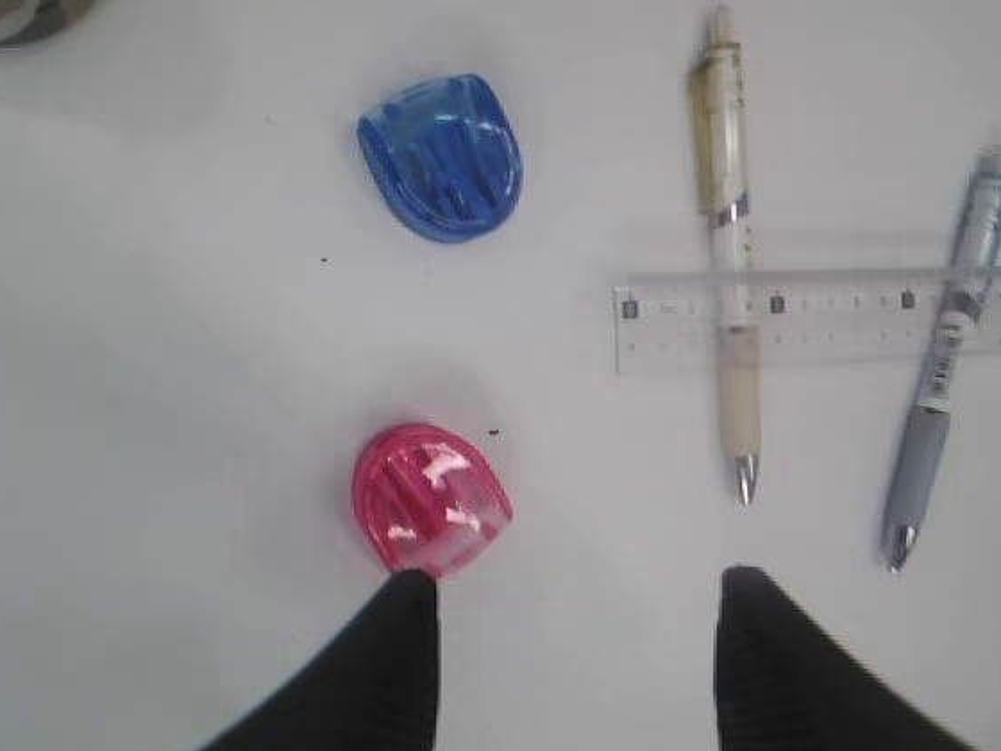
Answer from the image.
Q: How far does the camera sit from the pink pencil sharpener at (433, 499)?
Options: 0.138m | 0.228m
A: 0.228m
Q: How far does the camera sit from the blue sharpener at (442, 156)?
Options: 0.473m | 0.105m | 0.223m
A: 0.223m
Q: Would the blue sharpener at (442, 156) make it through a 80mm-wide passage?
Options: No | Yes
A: Yes
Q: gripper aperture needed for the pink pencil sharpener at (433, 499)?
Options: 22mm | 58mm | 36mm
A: 36mm
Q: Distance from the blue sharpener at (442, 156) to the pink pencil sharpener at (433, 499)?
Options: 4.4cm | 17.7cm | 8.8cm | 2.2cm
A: 8.8cm
